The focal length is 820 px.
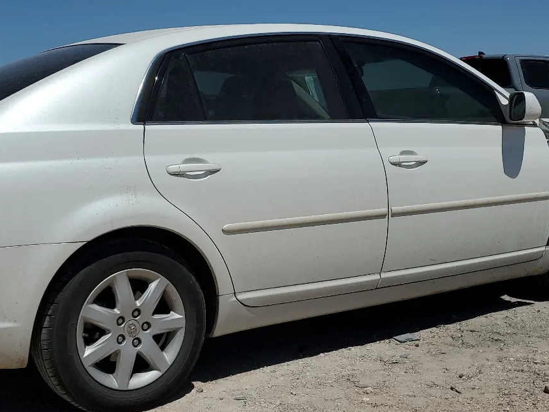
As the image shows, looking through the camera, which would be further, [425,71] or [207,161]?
[425,71]

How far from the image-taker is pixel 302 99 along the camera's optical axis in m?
3.96

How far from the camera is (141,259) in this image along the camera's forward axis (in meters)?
3.29

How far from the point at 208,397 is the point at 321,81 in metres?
1.63

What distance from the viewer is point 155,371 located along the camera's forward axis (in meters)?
3.41

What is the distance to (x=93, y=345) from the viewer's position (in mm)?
3232

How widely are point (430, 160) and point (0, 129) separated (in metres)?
2.22

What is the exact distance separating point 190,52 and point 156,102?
0.33 meters

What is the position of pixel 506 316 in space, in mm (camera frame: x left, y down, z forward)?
(-1361, 655, 4954)

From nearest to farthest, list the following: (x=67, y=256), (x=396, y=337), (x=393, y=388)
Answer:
(x=67, y=256), (x=393, y=388), (x=396, y=337)

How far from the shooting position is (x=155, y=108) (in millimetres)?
3469

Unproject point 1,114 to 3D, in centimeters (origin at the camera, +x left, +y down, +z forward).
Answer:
(106, -36, 310)

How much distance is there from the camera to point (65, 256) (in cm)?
310

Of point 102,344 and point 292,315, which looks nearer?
point 102,344

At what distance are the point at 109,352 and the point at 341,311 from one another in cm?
145

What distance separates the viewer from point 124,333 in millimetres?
3311

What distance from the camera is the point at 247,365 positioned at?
13.4 ft

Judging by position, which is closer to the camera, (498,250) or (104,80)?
(104,80)

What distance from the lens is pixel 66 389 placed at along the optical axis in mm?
3190

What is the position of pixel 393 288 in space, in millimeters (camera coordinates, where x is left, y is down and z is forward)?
(-605, 423, 4243)

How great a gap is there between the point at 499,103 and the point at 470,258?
92 centimetres

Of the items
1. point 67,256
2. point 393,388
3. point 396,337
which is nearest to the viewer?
point 67,256

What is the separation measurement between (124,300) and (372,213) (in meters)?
1.36
